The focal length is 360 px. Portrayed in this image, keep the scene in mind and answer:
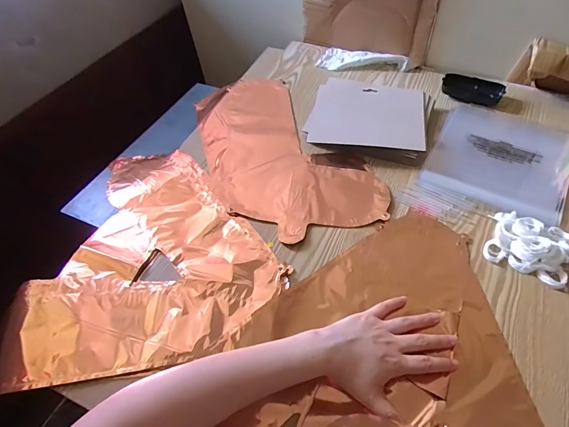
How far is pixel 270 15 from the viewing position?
1333mm

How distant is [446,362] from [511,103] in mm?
536

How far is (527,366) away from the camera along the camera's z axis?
391 millimetres

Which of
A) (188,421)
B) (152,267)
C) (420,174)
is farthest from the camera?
(420,174)

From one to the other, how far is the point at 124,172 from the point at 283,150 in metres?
0.287

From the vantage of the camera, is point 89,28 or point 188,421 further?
point 89,28

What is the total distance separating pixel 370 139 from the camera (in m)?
0.627

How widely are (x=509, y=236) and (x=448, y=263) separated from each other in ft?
0.302

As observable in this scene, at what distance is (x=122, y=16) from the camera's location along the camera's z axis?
1.207m

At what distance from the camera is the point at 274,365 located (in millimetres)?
357

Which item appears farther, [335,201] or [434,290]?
[335,201]

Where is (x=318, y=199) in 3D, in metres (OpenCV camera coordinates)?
(0.055, -0.021, 0.571)

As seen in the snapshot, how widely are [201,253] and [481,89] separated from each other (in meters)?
0.604

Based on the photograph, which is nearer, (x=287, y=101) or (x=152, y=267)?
(x=152, y=267)

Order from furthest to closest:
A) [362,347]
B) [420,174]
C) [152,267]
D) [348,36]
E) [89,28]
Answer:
1. [89,28]
2. [348,36]
3. [420,174]
4. [152,267]
5. [362,347]

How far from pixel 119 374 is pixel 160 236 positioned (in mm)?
201

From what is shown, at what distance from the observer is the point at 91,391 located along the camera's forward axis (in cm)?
41.7

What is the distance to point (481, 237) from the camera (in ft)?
1.634

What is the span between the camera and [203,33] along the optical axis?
114.4cm

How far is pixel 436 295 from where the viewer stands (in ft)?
1.480

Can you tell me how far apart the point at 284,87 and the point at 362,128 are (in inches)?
9.20

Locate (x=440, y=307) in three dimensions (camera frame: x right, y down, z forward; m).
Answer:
(0.194, 0.117, 0.441)

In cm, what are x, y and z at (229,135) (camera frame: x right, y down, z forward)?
(-10.2, -14.7, 69.7)
